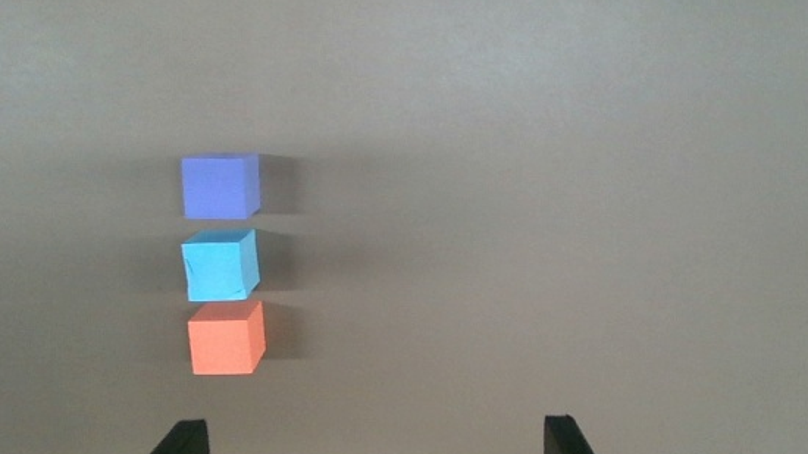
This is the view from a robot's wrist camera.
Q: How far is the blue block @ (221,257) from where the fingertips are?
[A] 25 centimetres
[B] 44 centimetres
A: B
